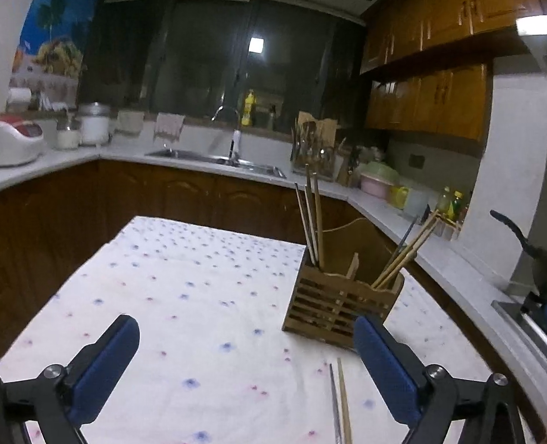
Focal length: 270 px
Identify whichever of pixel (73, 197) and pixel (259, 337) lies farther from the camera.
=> Pixel (73, 197)
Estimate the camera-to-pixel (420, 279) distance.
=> Approx. 27.9 inches
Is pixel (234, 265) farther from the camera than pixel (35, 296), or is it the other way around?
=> Pixel (35, 296)
